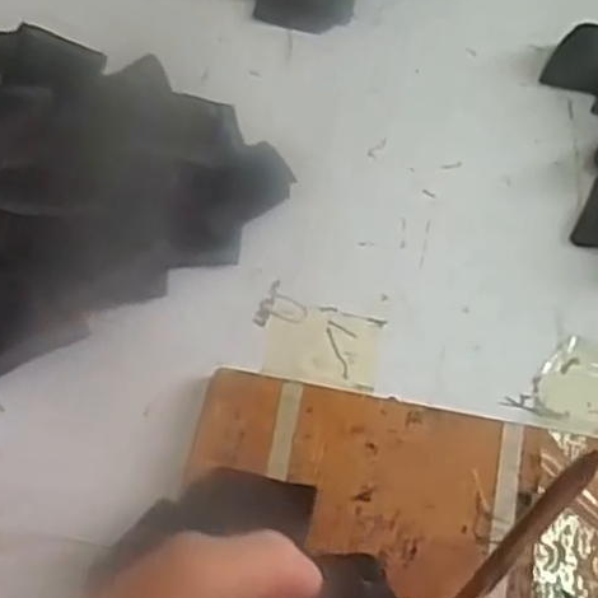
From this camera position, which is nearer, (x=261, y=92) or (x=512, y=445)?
(x=512, y=445)

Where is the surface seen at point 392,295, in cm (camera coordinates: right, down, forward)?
(4.7, -0.2, 41.5)

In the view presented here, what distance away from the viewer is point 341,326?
1.349 feet

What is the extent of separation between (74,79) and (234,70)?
0.09 metres

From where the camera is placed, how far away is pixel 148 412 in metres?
0.40

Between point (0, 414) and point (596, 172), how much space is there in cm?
32.5

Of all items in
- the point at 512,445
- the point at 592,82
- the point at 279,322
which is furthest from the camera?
the point at 592,82

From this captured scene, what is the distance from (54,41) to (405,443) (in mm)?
298

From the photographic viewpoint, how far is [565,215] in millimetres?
433

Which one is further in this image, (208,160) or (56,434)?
(208,160)

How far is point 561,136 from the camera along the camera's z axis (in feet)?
1.49

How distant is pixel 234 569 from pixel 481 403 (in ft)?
0.65

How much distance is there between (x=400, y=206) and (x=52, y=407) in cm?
19.7

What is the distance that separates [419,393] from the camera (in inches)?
15.51

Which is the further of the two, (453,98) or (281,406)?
(453,98)

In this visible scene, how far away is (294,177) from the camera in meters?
0.44

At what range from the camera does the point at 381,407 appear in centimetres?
37.9

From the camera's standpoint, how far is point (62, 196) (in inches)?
16.41

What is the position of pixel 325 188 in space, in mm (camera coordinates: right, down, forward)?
(14, -58, 439)

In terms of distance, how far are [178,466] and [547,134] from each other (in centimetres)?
26.4

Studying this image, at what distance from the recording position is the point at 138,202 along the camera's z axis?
42.5 centimetres

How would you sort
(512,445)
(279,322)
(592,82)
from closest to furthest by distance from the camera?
(512,445) → (279,322) → (592,82)

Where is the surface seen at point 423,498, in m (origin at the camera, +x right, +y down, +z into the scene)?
(0.054, 0.087, 0.362)
